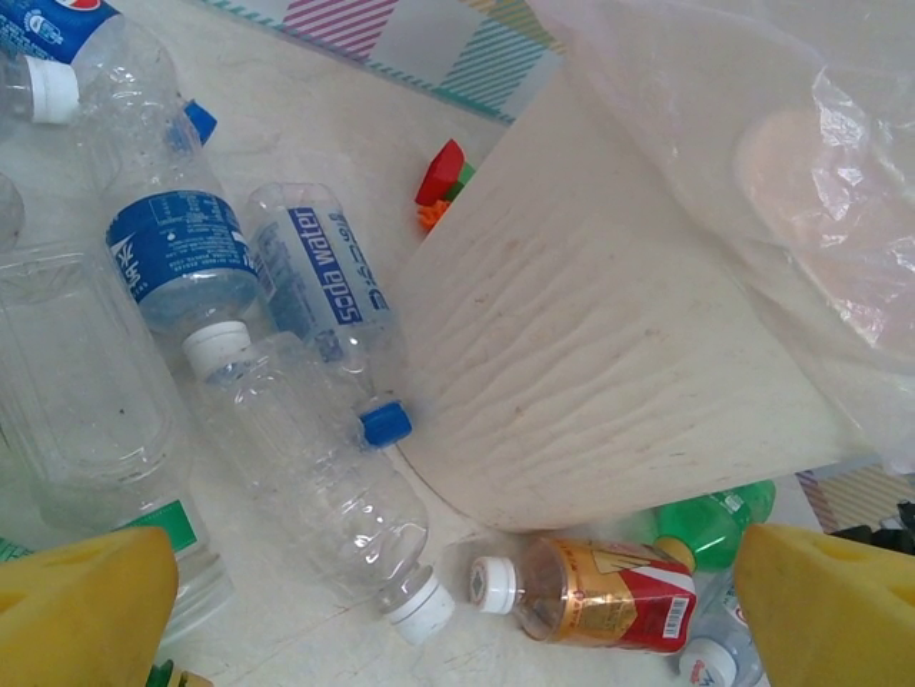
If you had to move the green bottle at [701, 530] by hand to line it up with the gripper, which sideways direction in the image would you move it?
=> left
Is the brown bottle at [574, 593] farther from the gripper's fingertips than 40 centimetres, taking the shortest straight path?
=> no
